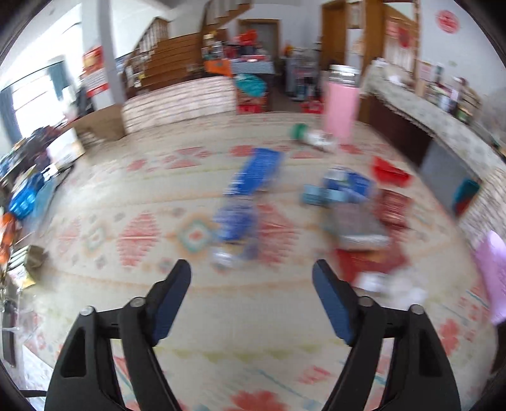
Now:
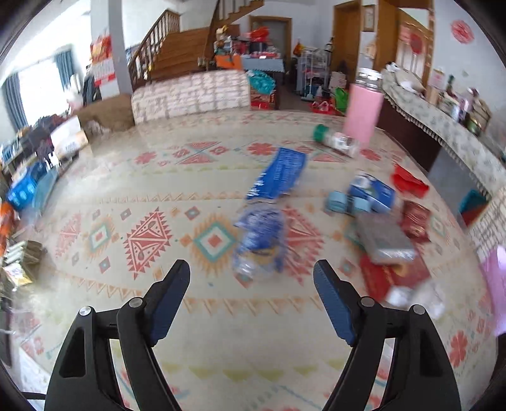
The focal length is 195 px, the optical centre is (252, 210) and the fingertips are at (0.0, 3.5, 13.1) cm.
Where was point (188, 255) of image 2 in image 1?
[174, 249]
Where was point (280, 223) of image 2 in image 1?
[255, 216]
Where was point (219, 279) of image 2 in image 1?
[199, 268]
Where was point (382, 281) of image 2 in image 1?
[353, 267]
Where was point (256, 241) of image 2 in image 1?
[230, 233]
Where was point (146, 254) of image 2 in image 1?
[137, 250]
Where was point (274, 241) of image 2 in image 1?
[249, 233]
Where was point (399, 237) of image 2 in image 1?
[371, 224]
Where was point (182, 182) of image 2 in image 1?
[170, 185]
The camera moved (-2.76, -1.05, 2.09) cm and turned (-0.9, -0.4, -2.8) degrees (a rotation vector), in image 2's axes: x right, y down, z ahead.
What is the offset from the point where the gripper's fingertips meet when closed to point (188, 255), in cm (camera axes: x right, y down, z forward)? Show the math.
Same point in image 1: (174, 249)
Lens distortion: too large to triangulate
Estimated depth ≈ 21.1 cm
Right of the camera ≈ -7.3 cm
Down from the camera ≈ 5.1 cm
Offset = (right, down, depth) − fingertips = (-7.3, 5.1, 21.1) − (0.0, 3.5, 13.1) = (-7.3, 1.6, 8.0) cm
Between the fingers? no
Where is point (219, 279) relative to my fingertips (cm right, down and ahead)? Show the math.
Same point in image 1: (199, 268)
Lens distortion: too large to triangulate
Estimated depth ≈ 19.2 cm
Right of the camera ≈ -3.4 cm
Down from the camera ≈ 7.2 cm
Offset = (right, down, depth) − fingertips = (-3.4, 7.2, 19.2) − (0.0, 3.5, 13.1) = (-3.4, 3.7, 6.1) cm
Between the fingers? no
